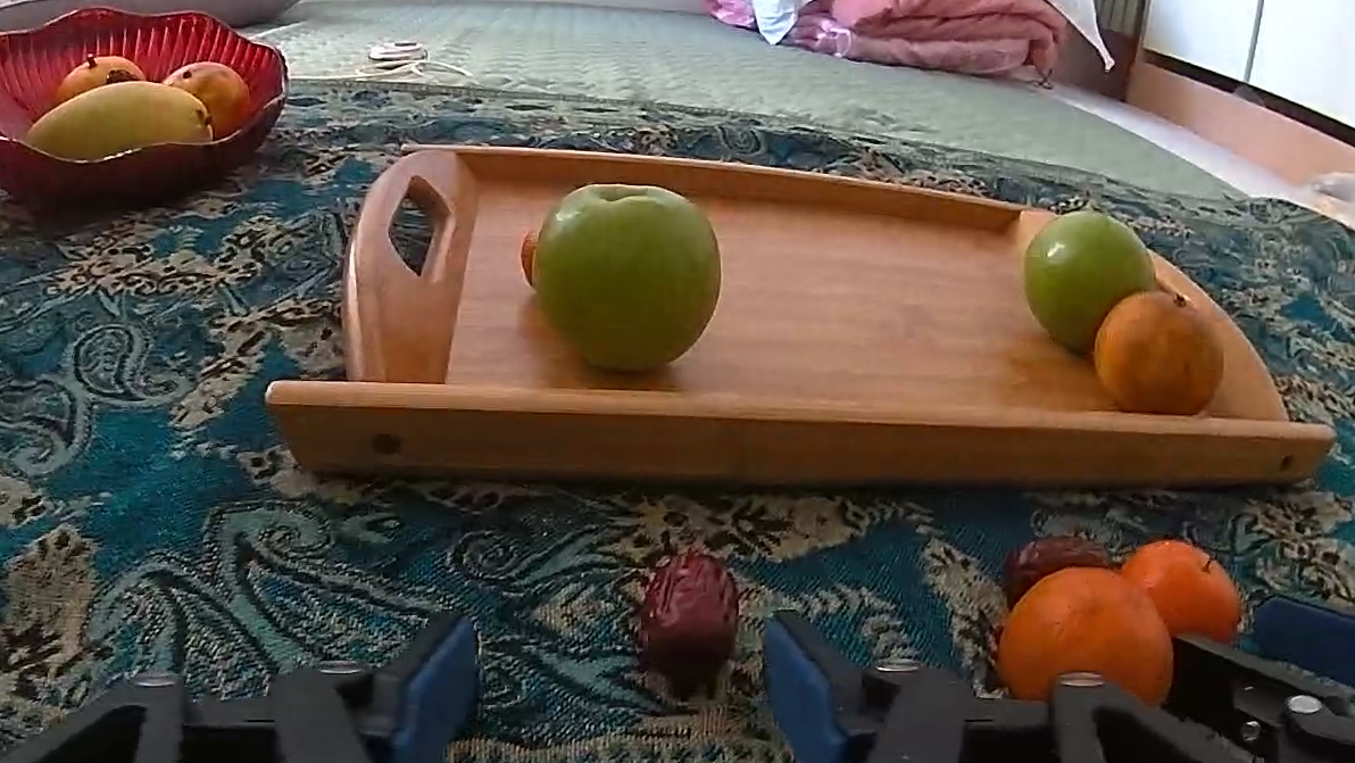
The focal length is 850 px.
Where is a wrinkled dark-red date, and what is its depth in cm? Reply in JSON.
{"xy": [687, 614], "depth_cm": 16.5}
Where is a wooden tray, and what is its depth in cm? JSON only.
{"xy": [800, 432], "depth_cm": 22.3}
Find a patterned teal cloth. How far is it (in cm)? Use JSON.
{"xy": [5, 387], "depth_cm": 24.2}
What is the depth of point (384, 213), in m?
0.288
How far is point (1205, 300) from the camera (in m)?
0.324
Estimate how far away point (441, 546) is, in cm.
20.0
